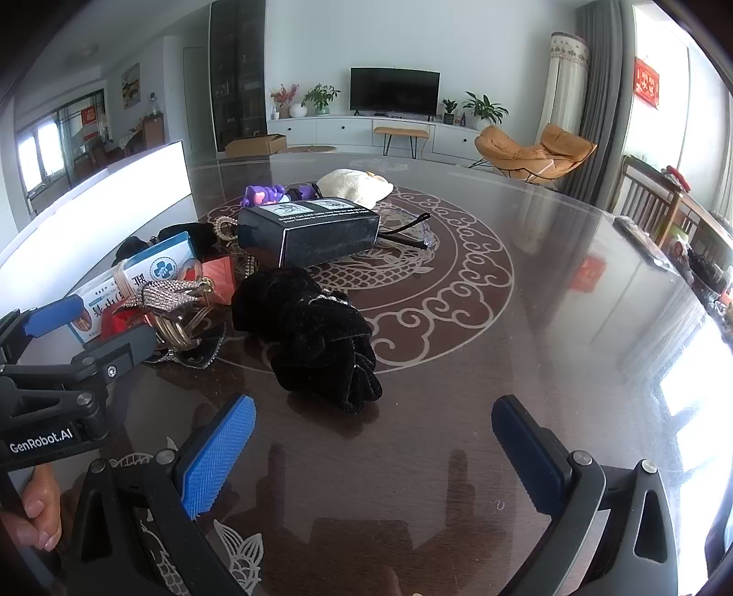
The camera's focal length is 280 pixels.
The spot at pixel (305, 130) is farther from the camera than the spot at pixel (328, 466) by 2323 millimetres.
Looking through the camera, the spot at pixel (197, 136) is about 3152 millimetres away.
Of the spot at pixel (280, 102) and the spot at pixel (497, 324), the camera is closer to the spot at pixel (497, 324).
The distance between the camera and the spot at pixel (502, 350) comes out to 171 millimetres.
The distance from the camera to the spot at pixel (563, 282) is 233 millimetres.
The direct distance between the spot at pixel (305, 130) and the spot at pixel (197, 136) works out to 2348 millimetres.
